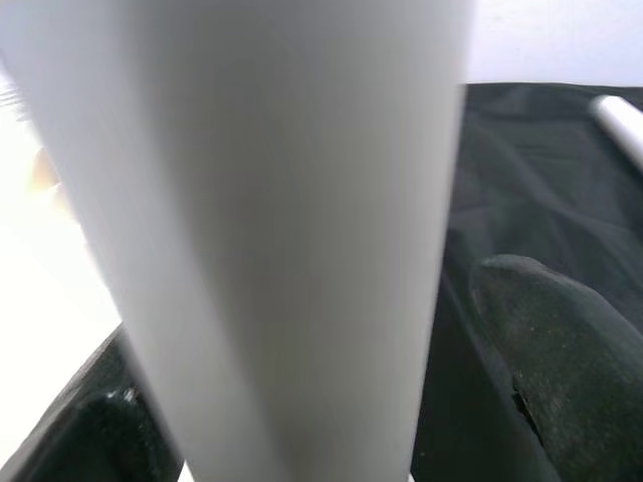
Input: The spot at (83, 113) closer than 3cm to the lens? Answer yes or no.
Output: no
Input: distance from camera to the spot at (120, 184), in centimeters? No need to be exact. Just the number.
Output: 6
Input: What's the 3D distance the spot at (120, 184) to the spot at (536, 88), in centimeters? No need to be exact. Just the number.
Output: 47
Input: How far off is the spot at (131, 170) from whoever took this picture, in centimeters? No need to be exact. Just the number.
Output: 6
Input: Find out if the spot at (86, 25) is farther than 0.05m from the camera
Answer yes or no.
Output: yes
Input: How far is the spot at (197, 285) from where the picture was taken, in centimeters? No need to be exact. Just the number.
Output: 7
